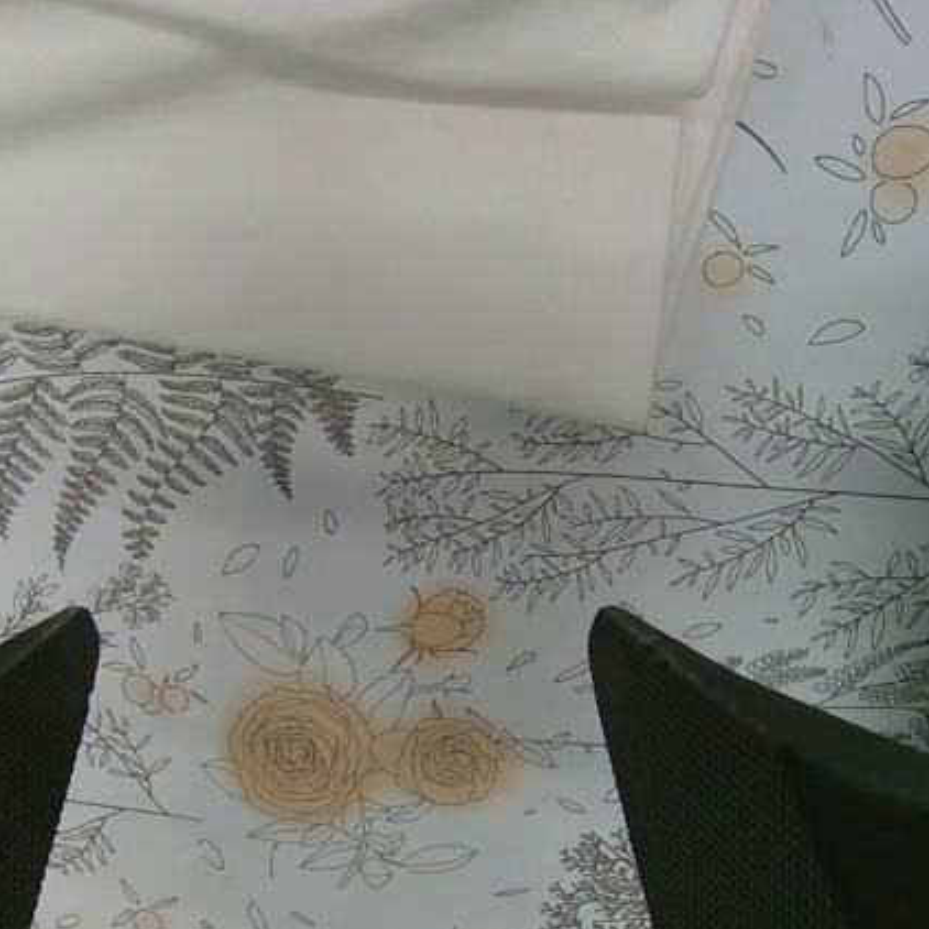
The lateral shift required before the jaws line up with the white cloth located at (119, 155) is 2.1 in to the left.
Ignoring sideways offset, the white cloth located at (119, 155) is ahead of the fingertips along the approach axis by 4.6 in.
